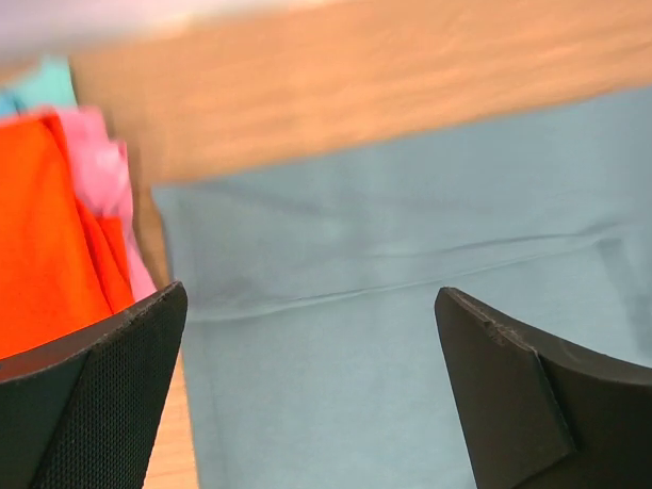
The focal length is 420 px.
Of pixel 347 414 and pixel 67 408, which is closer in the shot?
pixel 67 408

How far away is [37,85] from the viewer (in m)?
0.395

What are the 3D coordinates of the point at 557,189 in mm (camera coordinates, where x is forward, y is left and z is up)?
(383, -213, 51)

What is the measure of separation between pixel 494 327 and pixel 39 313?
326 mm

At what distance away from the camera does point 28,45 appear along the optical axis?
1.397ft

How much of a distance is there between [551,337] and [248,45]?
40.3cm

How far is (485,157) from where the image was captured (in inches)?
15.30

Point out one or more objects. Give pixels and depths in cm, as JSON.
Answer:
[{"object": "pink t-shirt", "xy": [104, 183], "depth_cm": 34.1}]

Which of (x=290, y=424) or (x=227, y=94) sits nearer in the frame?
(x=290, y=424)

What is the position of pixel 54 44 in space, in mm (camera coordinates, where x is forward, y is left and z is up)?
(423, 278, 205)

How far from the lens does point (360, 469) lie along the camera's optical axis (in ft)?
1.206

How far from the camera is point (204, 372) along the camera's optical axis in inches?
15.03

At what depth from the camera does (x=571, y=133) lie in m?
0.387

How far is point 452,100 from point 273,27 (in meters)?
0.190

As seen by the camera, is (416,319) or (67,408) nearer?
(67,408)

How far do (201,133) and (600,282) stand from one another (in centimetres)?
39.4

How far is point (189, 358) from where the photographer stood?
1.258 ft

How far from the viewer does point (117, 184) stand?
13.68 inches
